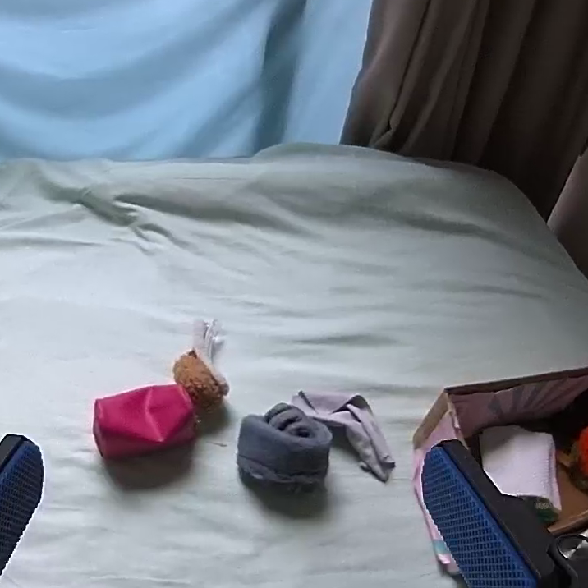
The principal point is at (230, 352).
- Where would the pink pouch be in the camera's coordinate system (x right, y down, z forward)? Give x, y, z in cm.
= -8.7, 10.8, 47.0
